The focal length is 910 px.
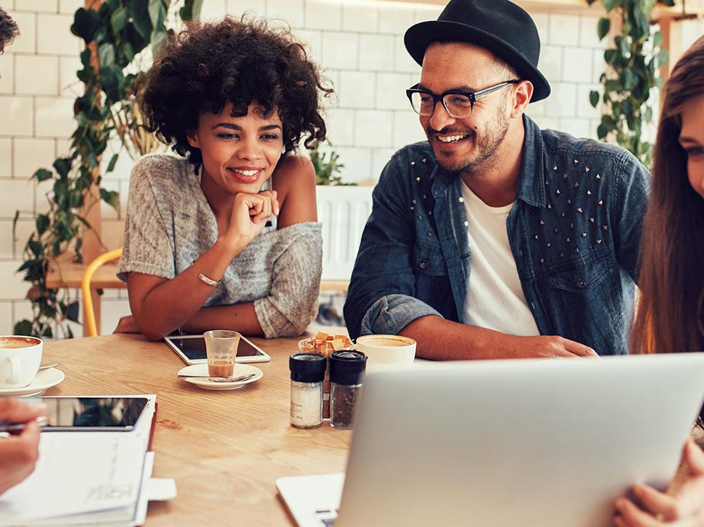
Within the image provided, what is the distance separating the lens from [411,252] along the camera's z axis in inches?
84.0

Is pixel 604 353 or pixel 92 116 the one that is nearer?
pixel 604 353

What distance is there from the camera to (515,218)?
6.75 ft

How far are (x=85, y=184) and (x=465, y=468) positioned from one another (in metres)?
2.59

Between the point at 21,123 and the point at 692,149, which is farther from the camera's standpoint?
the point at 21,123

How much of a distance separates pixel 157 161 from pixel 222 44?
315 millimetres

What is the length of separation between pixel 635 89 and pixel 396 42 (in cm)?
97

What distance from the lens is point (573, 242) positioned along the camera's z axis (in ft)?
6.62

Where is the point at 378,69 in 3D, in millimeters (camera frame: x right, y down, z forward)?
(110, -788, 3689)

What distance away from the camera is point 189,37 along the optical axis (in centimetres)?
226

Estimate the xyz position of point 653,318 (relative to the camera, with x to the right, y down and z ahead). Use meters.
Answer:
(0.48, 0.09, 1.41)

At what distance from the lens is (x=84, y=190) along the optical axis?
330 cm

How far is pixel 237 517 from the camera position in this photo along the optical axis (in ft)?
3.38

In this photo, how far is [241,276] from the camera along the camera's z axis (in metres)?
2.12

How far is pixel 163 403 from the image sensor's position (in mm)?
1443

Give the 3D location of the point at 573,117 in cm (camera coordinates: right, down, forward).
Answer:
(96, -63, 387)

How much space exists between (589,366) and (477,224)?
1.35 meters

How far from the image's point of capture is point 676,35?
3.63 meters

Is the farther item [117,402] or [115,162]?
[115,162]

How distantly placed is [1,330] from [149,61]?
46.3 inches

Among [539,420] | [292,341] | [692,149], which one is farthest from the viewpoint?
[292,341]

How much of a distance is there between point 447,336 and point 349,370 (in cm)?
49

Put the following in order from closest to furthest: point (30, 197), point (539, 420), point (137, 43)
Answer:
point (539, 420) → point (137, 43) → point (30, 197)
